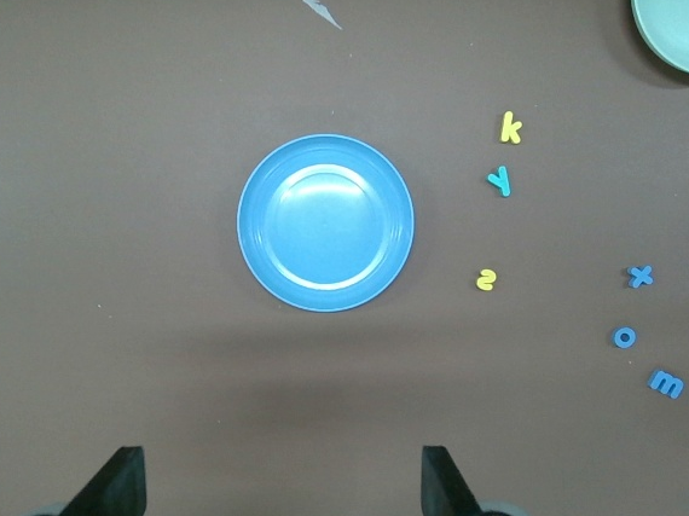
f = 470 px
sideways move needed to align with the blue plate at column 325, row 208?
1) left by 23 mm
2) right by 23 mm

2)

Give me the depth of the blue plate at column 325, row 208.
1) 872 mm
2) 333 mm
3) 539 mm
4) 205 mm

3)

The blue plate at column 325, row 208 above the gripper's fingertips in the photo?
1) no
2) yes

2)

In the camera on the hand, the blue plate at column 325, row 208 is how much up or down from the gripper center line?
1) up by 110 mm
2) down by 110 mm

1)

